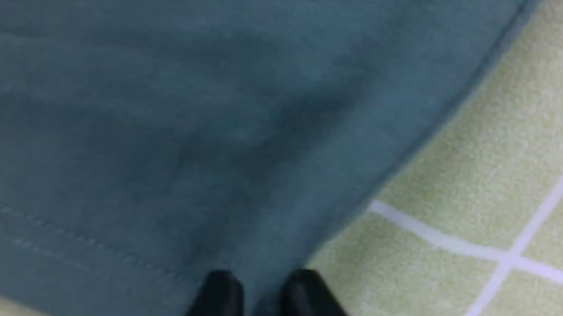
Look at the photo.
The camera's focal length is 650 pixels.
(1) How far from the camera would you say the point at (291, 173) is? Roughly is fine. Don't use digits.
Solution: One hundred twenty-one millimetres
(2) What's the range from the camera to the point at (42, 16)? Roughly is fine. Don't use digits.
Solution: One hundred thirteen millimetres
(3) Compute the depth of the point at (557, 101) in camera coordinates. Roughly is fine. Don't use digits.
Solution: One hundred thirteen millimetres
